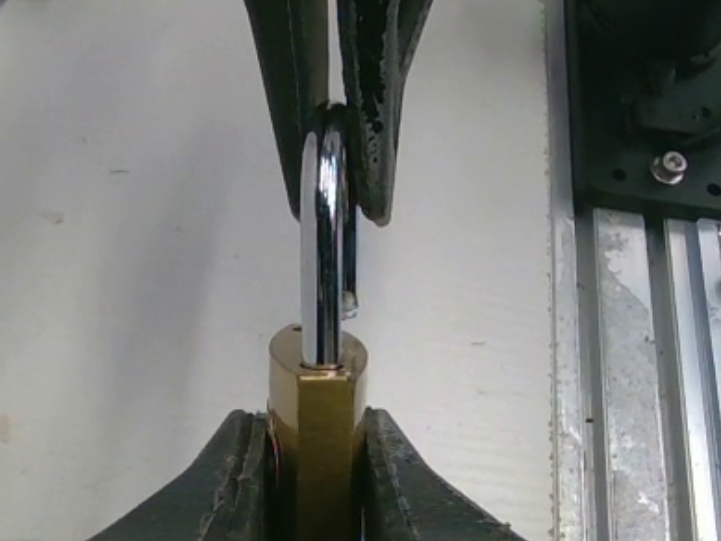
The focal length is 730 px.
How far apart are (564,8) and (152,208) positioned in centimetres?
21.4

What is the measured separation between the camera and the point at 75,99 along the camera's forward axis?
288 millimetres

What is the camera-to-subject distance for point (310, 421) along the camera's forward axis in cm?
11.0

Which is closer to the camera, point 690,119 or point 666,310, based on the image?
point 666,310

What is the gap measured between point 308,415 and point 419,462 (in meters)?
0.02

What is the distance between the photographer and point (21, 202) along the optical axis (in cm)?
26.3

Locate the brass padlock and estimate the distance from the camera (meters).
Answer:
[317,465], 0.110 meters

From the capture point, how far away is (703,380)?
0.27 metres

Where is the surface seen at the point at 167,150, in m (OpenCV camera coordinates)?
(-0.075, -0.046, 0.283)

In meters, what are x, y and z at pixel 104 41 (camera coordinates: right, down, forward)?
(-0.106, -0.094, 0.304)

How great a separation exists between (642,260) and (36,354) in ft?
0.76

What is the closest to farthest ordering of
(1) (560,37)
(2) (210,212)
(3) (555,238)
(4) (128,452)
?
(4) (128,452) < (2) (210,212) < (3) (555,238) < (1) (560,37)

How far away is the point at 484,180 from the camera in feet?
0.98

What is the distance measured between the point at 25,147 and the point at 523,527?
227mm

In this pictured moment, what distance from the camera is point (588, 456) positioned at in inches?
9.92

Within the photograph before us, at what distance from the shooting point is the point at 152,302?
0.25m

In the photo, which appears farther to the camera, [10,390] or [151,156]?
[151,156]

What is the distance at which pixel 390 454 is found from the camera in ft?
0.37
